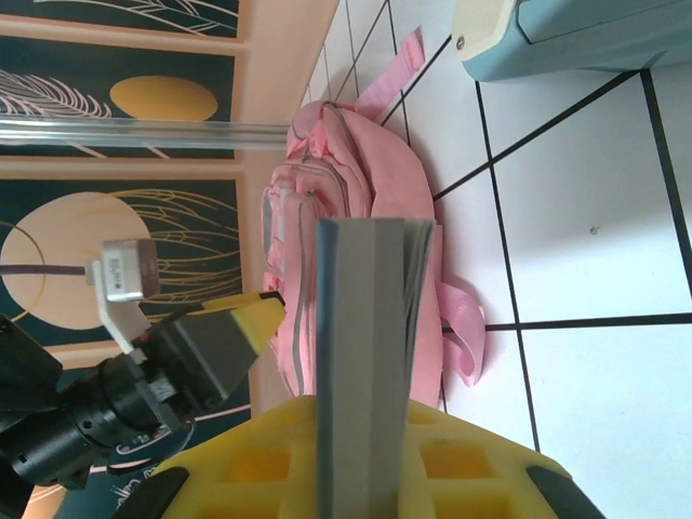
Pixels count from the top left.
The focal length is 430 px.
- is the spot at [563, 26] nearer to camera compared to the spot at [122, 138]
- Yes
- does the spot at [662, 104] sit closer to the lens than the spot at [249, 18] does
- Yes
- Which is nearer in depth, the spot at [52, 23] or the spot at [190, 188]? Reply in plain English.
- The spot at [52, 23], I think.
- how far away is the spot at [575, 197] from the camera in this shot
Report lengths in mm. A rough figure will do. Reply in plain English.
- 202 millimetres or so.
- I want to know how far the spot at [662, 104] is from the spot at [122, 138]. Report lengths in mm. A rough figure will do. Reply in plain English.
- It's about 872 millimetres.
